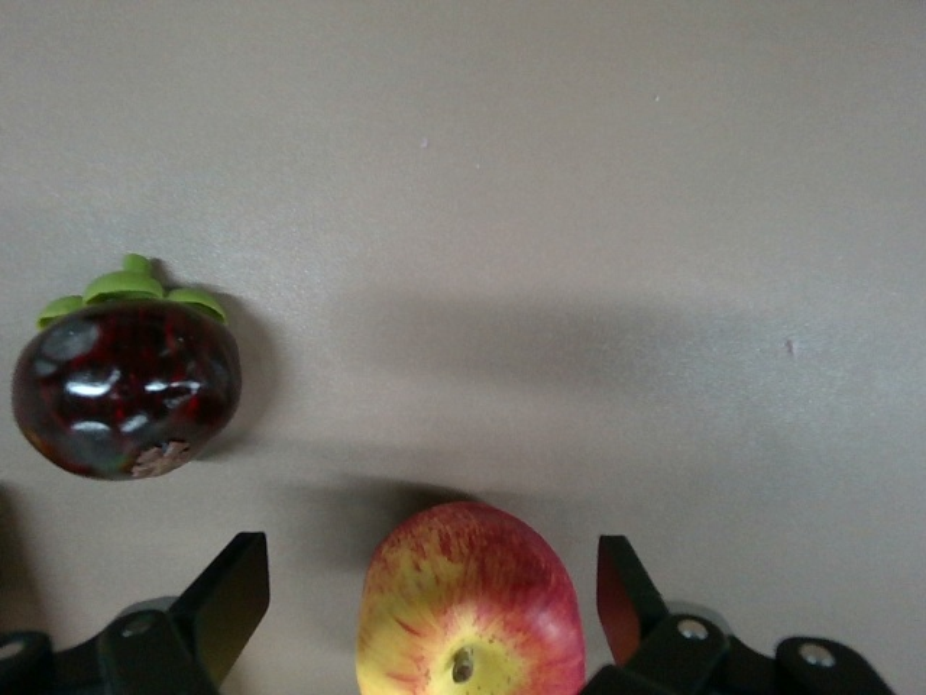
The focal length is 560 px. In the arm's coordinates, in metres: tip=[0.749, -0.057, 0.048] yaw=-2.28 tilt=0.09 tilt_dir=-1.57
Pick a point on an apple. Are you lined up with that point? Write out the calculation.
Apple: at (470, 601)
Spot straight below the gripper: (432, 565)
Offset right in the image ≈ 0.010 m
Offset up in the image ≈ -0.005 m
Image right, in the arm's axes = (cos(yaw), sin(yaw)) = (cos(-2.28), sin(-2.28)) = (-0.651, -0.759)
Image up, in the arm's axes = (-sin(yaw), cos(yaw)) = (0.759, -0.651)
Move = offset right × image right + offset up × image up = 0.010 × (-0.651, -0.759) + (-0.005) × (0.759, -0.651) = (-0.010, -0.004) m
New position = tip + move = (0.749, -0.057) + (-0.010, -0.004) = (0.739, -0.061) m
Length of the move = √((-0.010)² + (-0.004)²) = 0.011 m
Lined up (within 0.02 m)? 0.011 < 0.02, so yes
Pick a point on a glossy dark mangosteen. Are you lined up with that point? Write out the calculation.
Glossy dark mangosteen: at (126, 384)
Spot straight below the gripper: (432, 565)
Offset right in the image ≈ -0.084 m
Offset up in the image ≈ 0.056 m
Image right, in the arm's axes = (cos(yaw), sin(yaw)) = (cos(-2.28), sin(-2.28)) = (-0.651, -0.759)
Image up, in the arm's axes = (-sin(yaw), cos(yaw)) = (0.759, -0.651)
Move = offset right × image right + offset up × image up = -0.084 × (-0.651, -0.759) + 0.056 × (0.759, -0.651) = (0.097, 0.027) m
New position = tip + move = (0.749, -0.057) + (0.097, 0.027) = (0.846, -0.030) m
Length of the move = √(0.097² + 0.027²) = 0.101 m
Lined up (within 0.02 m)? 0.101 ≥ 0.02, so no
